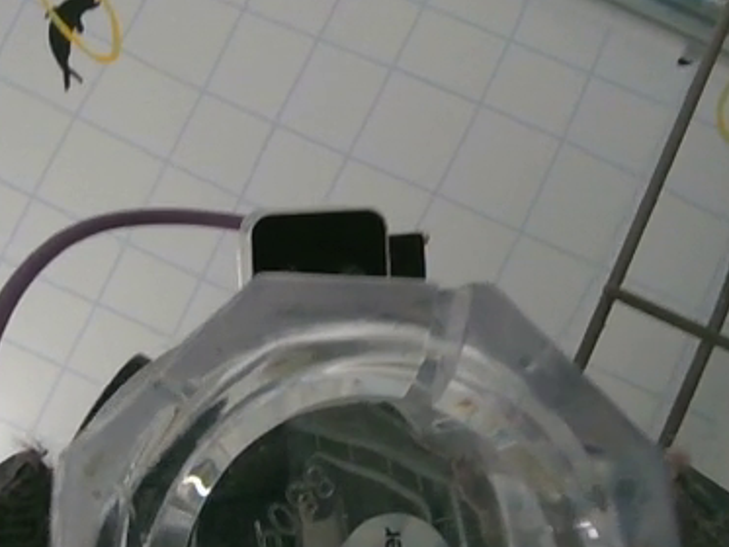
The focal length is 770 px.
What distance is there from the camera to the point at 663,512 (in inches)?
3.38

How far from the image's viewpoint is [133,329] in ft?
2.28

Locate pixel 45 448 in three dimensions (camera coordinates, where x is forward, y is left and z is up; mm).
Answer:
(691, 290, -158)

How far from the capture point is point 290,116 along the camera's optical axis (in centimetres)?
70.1

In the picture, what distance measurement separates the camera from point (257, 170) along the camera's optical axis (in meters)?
0.70

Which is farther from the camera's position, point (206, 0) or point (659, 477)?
point (206, 0)

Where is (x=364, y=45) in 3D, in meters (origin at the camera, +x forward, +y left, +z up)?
(0.703, 0.000, 0.213)

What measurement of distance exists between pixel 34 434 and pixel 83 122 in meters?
0.29

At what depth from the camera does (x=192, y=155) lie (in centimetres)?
69.8

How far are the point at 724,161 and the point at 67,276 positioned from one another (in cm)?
61.4

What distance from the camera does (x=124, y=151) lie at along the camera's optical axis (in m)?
0.70

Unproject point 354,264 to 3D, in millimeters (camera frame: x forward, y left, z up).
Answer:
(225, 3, 3)

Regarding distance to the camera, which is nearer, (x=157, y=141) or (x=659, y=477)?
(x=659, y=477)

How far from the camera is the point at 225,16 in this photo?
2.296ft

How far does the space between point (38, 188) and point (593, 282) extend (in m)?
0.52

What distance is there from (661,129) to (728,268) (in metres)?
0.14

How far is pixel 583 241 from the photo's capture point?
0.71m

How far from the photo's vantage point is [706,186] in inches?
28.02

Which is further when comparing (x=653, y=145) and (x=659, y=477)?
(x=653, y=145)

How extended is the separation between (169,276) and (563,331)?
0.36 meters

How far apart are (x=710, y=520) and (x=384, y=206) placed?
24.90 inches
